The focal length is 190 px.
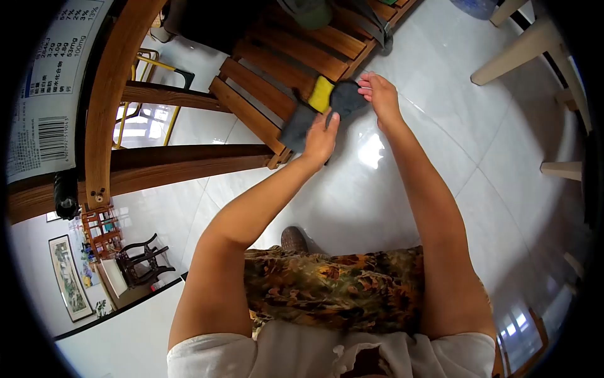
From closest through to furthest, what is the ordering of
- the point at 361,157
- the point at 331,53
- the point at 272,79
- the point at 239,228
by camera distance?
1. the point at 239,228
2. the point at 331,53
3. the point at 272,79
4. the point at 361,157

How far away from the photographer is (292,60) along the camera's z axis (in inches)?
18.41

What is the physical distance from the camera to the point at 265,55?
50.1 cm

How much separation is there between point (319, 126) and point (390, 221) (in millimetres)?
379

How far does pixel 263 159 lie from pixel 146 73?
5.121 feet

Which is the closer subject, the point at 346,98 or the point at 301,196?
the point at 346,98

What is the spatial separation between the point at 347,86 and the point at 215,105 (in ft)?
1.51

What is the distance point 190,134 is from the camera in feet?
2.81

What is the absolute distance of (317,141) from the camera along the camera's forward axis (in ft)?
1.21

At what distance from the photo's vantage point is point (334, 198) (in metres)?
0.62

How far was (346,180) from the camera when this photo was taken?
1.927 ft

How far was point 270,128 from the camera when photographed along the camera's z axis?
0.51m

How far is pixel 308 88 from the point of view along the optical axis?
1.502 feet

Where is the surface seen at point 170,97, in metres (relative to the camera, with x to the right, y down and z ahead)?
(-0.394, -0.243, 0.440)

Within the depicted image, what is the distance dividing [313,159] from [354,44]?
330 millimetres

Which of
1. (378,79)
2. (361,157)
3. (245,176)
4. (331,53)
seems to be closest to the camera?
(378,79)

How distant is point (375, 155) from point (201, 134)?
0.77 m

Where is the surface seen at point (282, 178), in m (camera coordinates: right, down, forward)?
(-0.035, -0.001, 0.343)

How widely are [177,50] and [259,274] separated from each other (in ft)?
4.67

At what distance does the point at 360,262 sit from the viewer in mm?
348

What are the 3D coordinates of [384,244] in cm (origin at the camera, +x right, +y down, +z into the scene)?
(27.2, 22.1, 57.8)

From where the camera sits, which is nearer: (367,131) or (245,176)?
(367,131)

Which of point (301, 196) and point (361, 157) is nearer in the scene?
point (361, 157)
